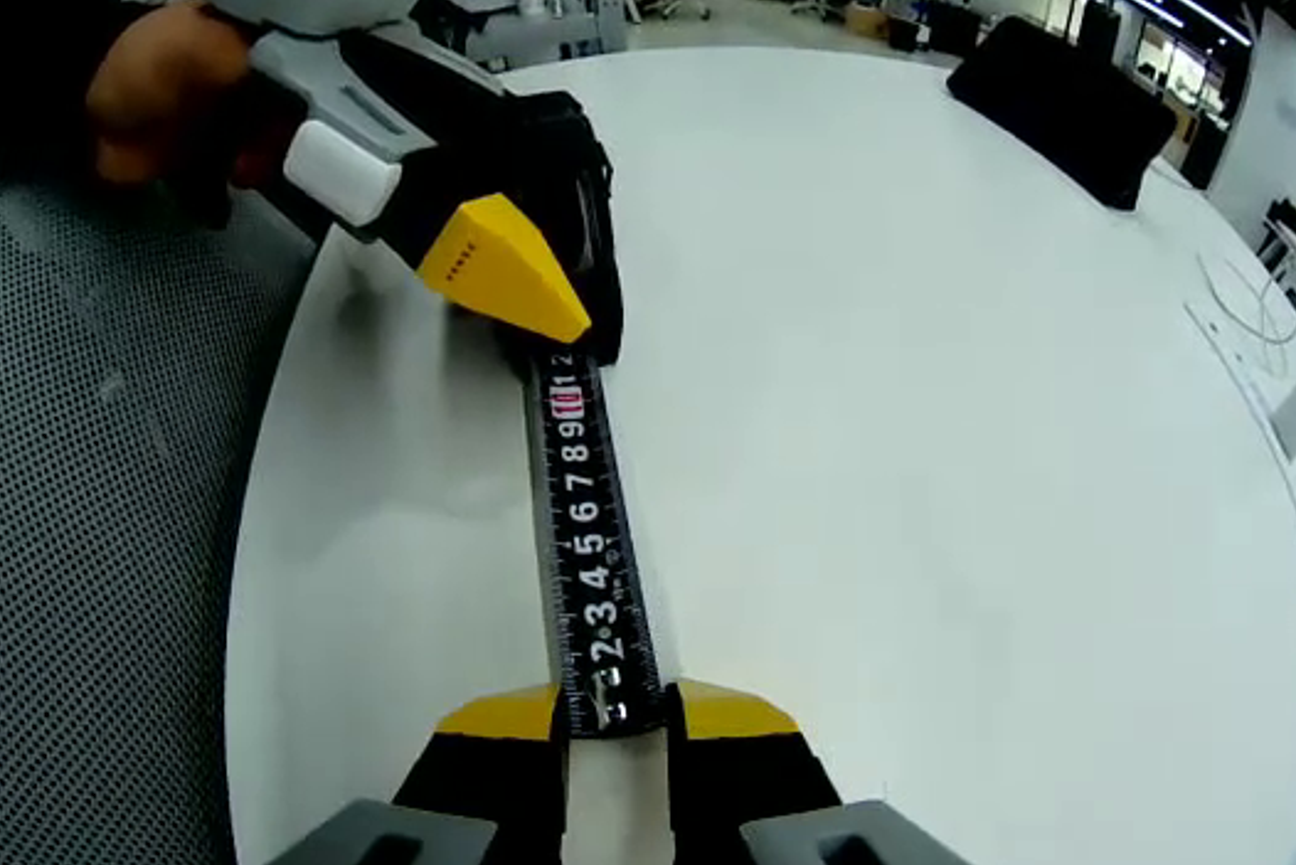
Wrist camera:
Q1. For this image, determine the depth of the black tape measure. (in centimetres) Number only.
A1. 11

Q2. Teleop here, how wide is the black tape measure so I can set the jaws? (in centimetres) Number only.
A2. 2

